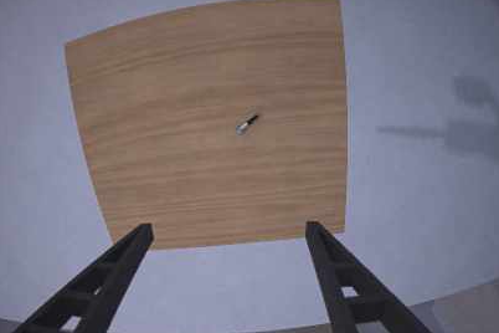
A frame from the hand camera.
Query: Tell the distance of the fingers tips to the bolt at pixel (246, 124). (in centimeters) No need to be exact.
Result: approx 24 cm
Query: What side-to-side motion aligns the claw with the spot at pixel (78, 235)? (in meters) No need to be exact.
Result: Should be 0.27 m to the left.
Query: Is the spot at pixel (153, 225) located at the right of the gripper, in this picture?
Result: No
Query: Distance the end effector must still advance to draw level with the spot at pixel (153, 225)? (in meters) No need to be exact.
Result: 0.25 m more.
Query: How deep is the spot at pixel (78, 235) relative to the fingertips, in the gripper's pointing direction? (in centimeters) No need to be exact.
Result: The spot at pixel (78, 235) is 24 cm ahead.
